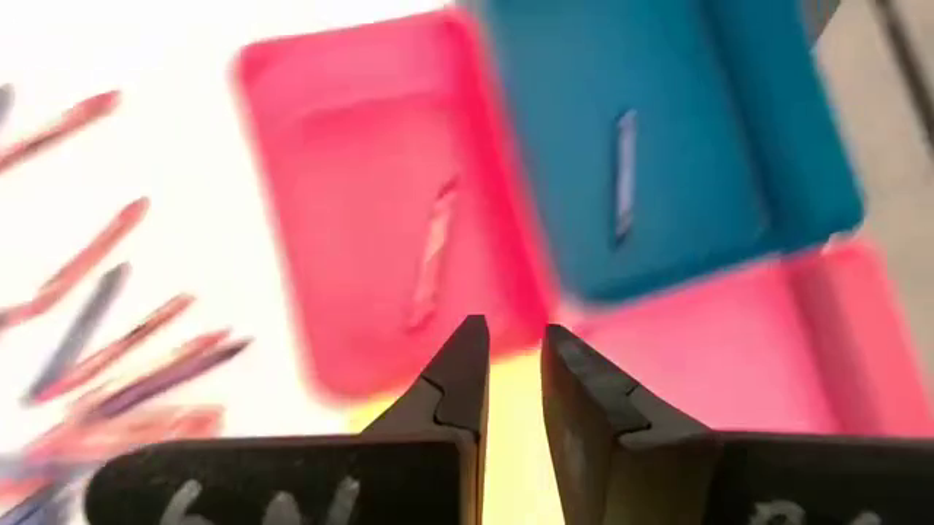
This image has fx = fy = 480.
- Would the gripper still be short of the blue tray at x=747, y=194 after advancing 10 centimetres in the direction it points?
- Yep
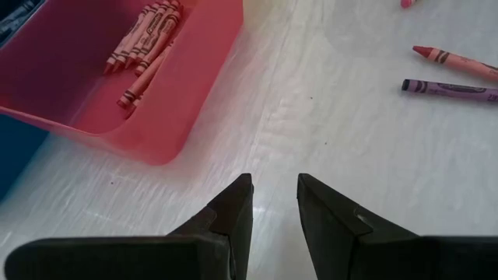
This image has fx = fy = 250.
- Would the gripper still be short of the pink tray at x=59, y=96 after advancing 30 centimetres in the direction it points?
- Nope
